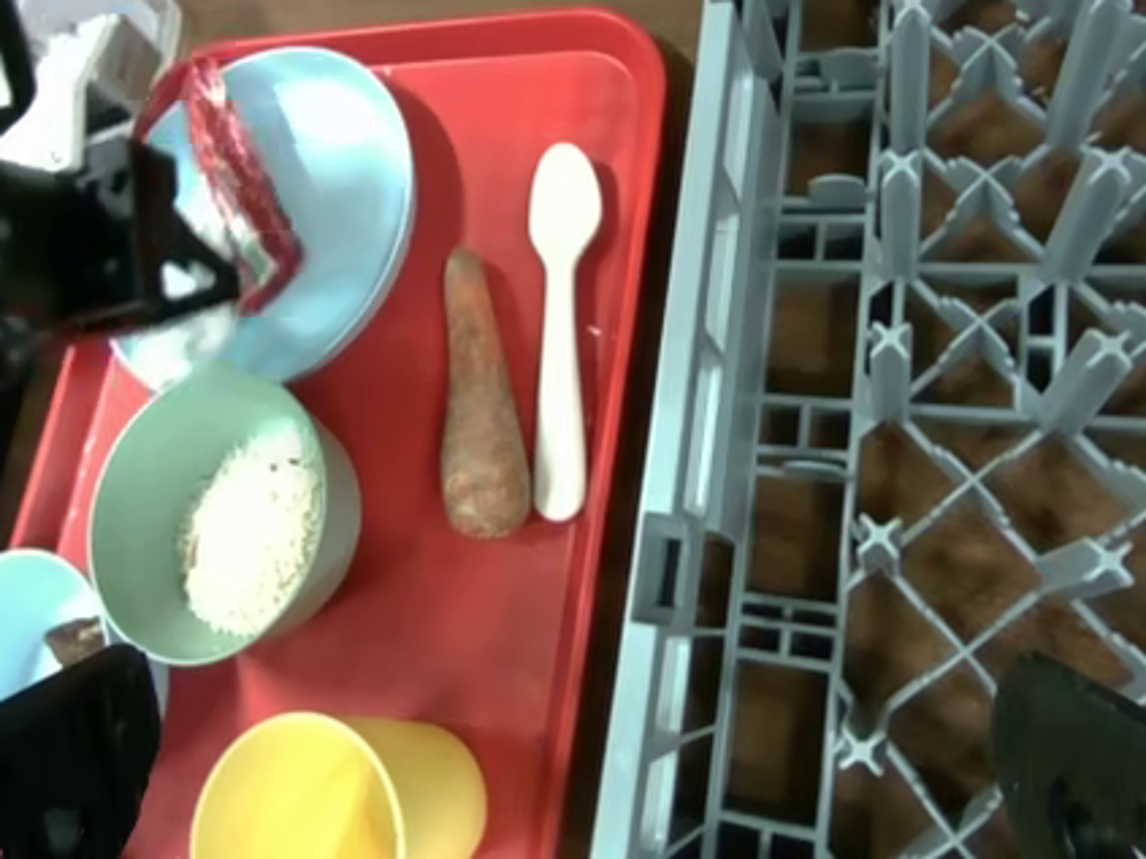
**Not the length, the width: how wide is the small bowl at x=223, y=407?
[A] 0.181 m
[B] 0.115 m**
[B]

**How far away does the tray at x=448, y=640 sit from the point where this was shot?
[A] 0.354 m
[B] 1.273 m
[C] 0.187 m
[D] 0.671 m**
[A]

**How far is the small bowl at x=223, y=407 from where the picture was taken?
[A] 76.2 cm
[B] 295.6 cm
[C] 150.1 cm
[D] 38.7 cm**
[D]

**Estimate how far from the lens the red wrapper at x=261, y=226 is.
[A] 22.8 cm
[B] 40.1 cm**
[B]

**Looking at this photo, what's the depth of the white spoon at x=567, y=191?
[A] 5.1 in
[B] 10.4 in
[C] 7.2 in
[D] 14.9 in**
[D]

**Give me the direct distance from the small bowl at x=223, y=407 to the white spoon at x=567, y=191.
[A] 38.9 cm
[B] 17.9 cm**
[B]

